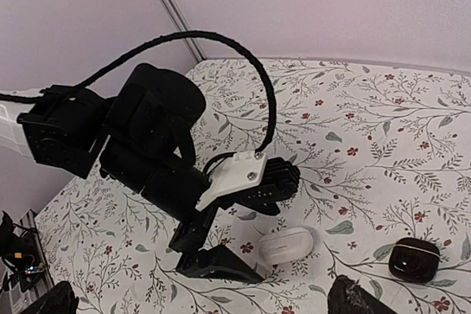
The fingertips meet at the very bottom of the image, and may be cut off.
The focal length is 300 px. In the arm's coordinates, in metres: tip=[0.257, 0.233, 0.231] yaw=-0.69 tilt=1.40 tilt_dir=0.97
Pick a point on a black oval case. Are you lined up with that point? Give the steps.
Black oval case: at (413, 258)
Spot straight below the gripper: below the picture
Gap right in the picture ≈ 0.130 m
Gap up in the picture ≈ 0.067 m
Picture right, in the arm's axes = (cos(yaw), sin(yaw)) = (cos(-0.69), sin(-0.69)) = (0.771, -0.637)
Picture up, in the arm's axes = (-sin(yaw), cos(yaw)) = (0.637, 0.771)
Move = gap right × picture right + gap up × picture up = 0.130 × (0.771, -0.637) + 0.067 × (0.637, 0.771) = (0.143, -0.031) m
Target = tip + move = (0.257, 0.233) + (0.143, -0.031) = (0.400, 0.202) m
Distance to move = √(0.143² + (-0.031)²) = 0.146 m
Lined up (within 0.02 m)? 0.146 ≥ 0.02, so no
